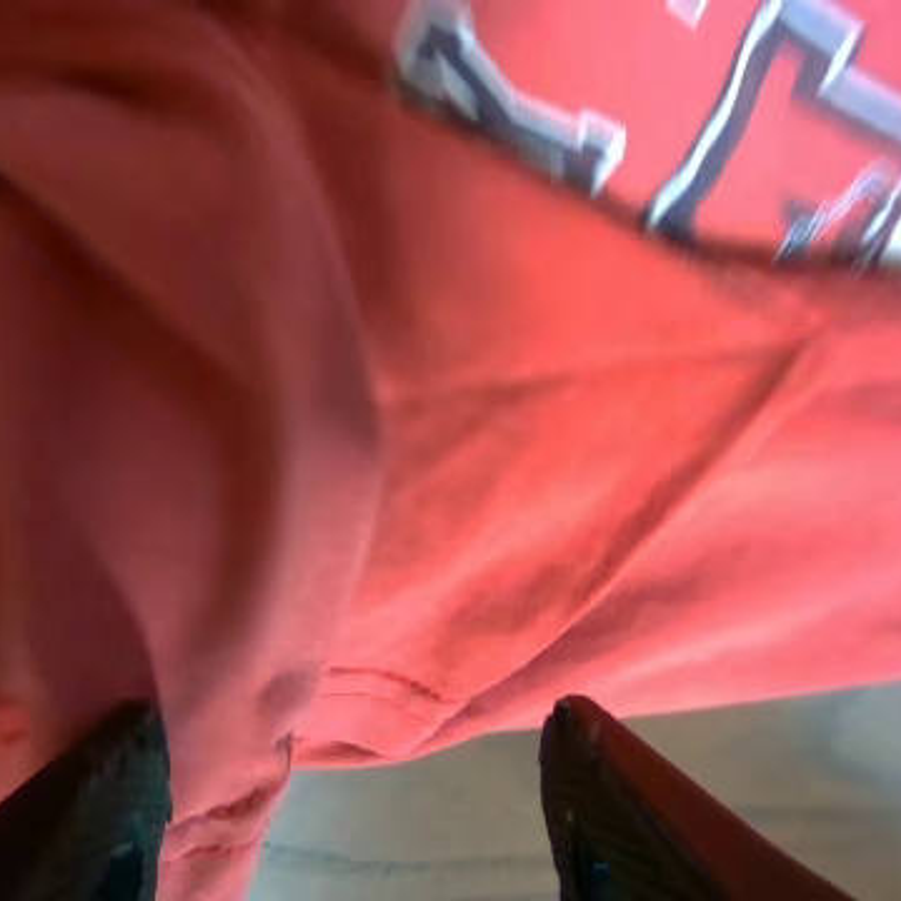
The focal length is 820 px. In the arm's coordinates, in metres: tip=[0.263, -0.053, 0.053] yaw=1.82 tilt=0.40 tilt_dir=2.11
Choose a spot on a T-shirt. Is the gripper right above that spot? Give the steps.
T-shirt: at (213, 359)
Where the gripper would land: (273, 609)
Gap right in the picture ≈ -0.007 m
Gap up in the picture ≈ 0.038 m
Picture right, in the arm's axes = (cos(yaw), sin(yaw)) = (cos(1.82), sin(1.82)) = (-0.247, 0.969)
Picture up, in the arm's axes = (-sin(yaw), cos(yaw)) = (-0.969, -0.247)
Move = gap right × picture right + gap up × picture up = -0.007 × (-0.247, 0.969) + 0.038 × (-0.969, -0.247) = (-0.035, -0.016) m
New position = tip + move = (0.263, -0.053) + (-0.035, -0.016) = (0.228, -0.069) m
Length of the move = √((-0.035)² + (-0.016)²) = 0.038 m
Lined up (within 0.02 m)? 0.038 ≥ 0.02, so no
